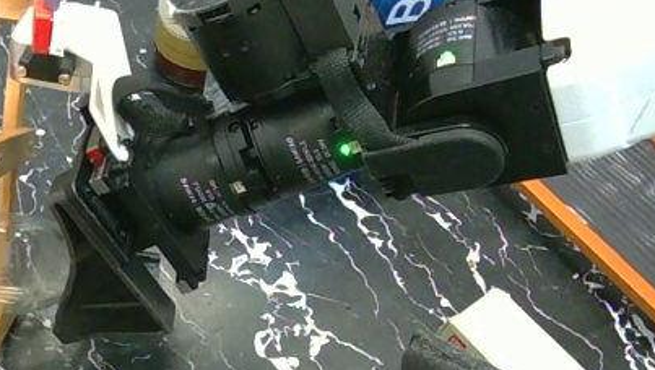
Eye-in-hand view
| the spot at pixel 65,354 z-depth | 431 mm |
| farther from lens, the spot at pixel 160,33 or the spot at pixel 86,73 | The spot at pixel 160,33 |
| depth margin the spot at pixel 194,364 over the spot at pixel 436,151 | 154 mm |
